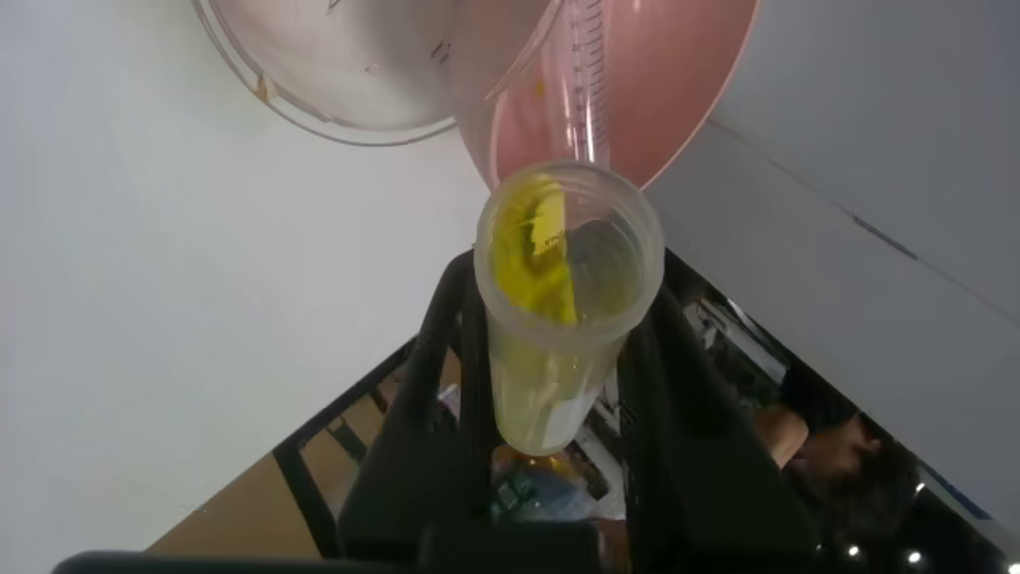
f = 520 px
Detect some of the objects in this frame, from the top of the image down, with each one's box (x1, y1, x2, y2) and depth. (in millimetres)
- clear round container: [193, 0, 561, 147]; 213 mm
- pink plastic bowl: [459, 0, 757, 188]; 266 mm

